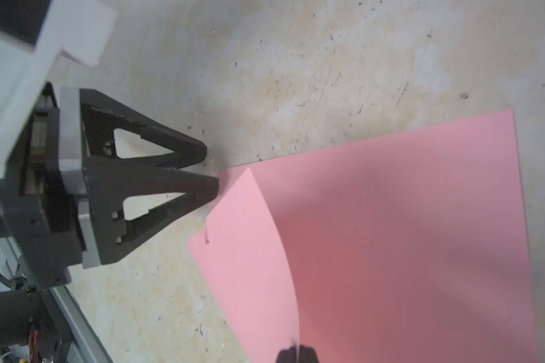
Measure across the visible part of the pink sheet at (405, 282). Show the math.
Real size ≈ 17.5 cm
Opposite edges: (218, 302), (529, 269)
Size in pixels = √((529 − 218)² + (302 − 269)²) = 313 px
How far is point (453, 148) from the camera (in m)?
0.126
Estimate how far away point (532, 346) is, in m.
0.106
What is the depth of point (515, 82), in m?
0.116
